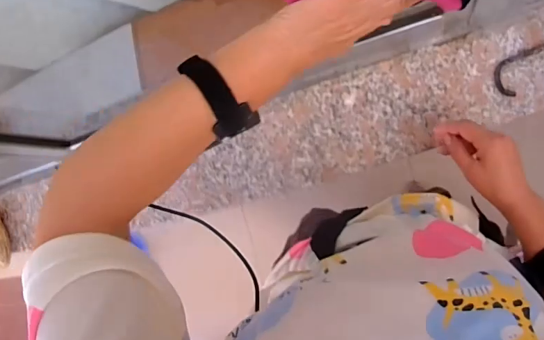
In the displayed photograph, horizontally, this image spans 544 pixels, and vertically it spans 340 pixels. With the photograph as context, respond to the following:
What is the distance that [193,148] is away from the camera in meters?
0.320

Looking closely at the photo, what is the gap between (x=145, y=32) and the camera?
2.210 feet

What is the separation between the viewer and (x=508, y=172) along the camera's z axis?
405 mm

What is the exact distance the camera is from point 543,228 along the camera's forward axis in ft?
1.280

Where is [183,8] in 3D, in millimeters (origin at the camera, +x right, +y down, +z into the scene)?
(-159, -273, 696)

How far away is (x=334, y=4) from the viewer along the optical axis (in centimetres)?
31.9

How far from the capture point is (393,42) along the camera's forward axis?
0.531m

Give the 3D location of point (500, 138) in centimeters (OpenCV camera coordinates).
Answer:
(24.8, -2.7, 41.9)

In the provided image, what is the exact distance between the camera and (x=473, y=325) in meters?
0.242

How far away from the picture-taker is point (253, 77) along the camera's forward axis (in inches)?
12.95

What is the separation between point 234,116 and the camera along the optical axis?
0.336 m
